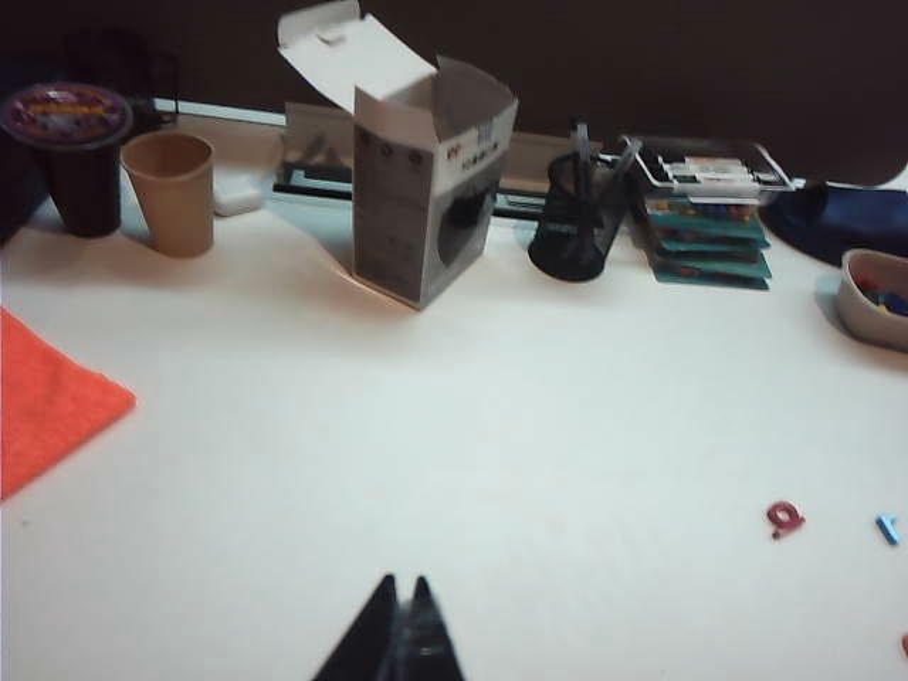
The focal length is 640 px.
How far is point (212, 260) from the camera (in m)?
0.609
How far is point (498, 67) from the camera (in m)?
0.734
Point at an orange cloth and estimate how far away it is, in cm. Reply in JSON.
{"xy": [50, 405], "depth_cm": 46.5}
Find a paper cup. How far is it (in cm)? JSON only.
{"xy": [172, 192], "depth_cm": 54.3}
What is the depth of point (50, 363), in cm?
49.0
